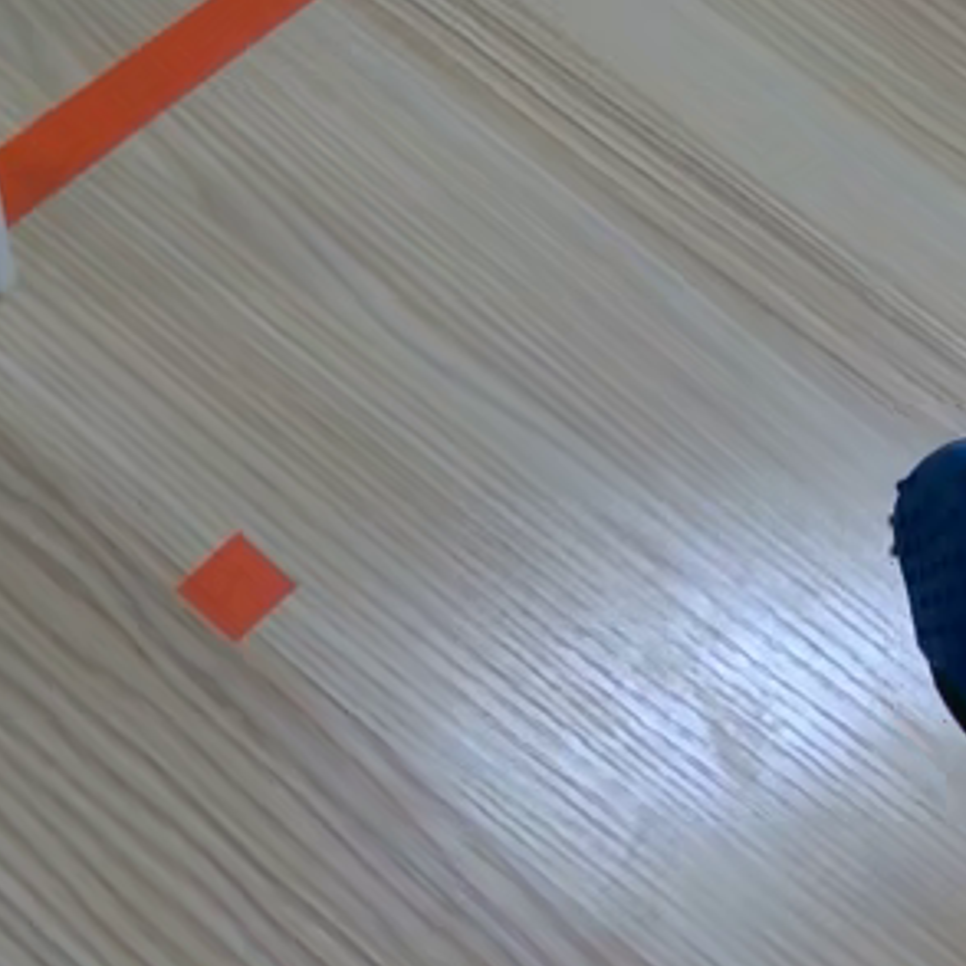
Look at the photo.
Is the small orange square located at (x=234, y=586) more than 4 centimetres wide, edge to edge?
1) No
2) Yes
1) No
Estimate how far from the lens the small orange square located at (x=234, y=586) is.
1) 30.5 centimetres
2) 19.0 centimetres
1) 30.5 centimetres
